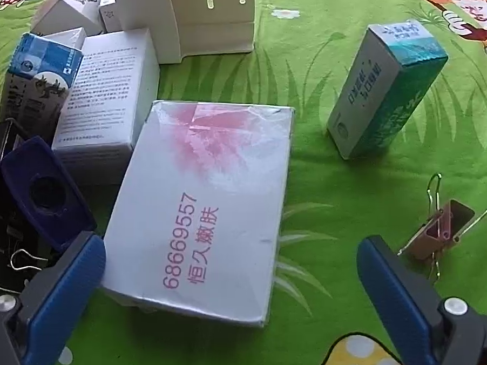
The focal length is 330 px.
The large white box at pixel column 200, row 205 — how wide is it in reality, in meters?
Roughly 0.064 meters
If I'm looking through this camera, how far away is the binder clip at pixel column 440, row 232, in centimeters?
Roughly 11.6 centimeters
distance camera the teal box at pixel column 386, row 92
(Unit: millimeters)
Roughly 120 millimeters
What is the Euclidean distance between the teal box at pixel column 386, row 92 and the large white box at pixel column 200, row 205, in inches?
Roughly 3.3 inches
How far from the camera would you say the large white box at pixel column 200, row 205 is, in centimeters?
Roughly 12.2 centimeters
